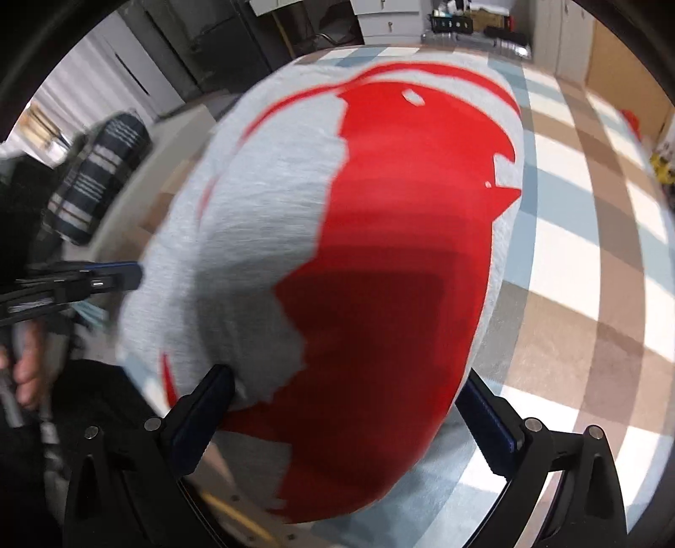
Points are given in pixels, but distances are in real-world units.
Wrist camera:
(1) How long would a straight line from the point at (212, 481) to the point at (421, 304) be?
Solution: 184 mm
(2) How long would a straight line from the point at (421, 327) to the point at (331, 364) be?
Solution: 32 mm
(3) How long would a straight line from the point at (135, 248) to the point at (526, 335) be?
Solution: 396 mm
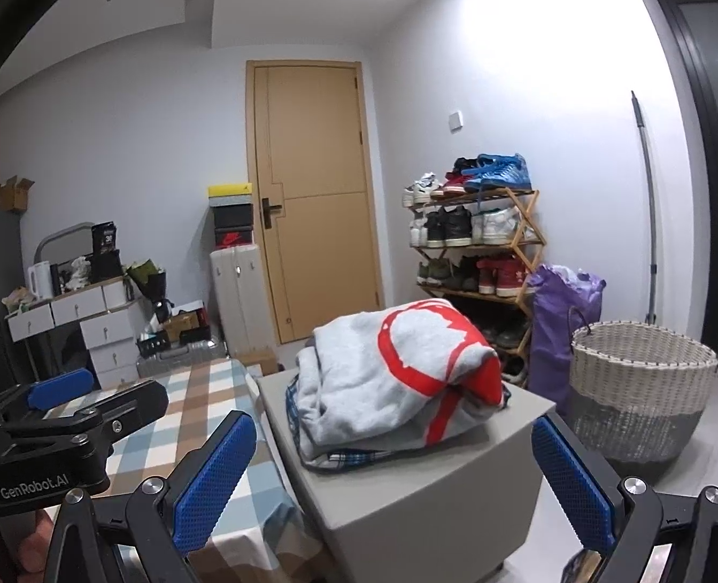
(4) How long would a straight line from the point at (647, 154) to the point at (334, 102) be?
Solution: 2106 mm
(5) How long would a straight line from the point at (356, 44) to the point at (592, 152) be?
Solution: 2139 mm
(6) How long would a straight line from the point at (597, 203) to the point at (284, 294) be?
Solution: 1898 mm
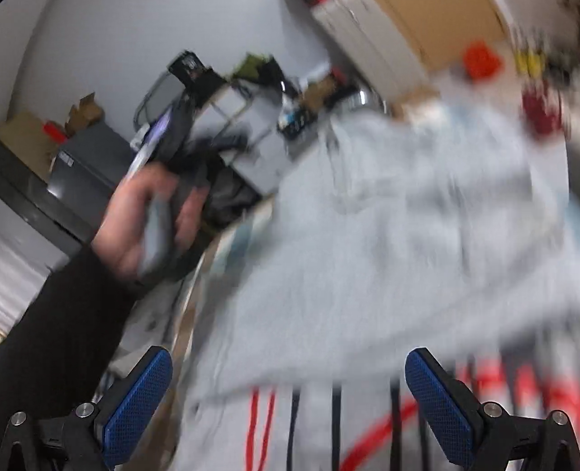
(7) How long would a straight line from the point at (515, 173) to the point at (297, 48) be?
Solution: 1624 mm
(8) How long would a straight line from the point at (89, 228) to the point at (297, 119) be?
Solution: 1915 mm
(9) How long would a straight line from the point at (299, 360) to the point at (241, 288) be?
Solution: 182 mm
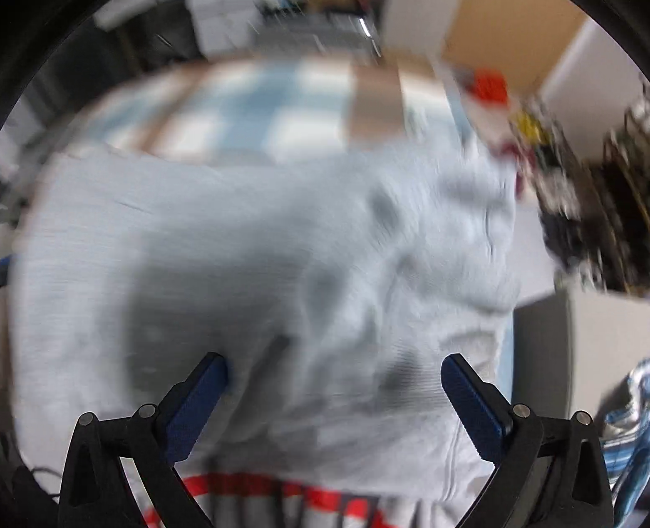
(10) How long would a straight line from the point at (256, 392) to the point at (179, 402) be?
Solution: 66 mm
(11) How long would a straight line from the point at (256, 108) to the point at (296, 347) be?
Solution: 217 mm
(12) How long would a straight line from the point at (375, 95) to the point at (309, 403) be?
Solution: 292 mm
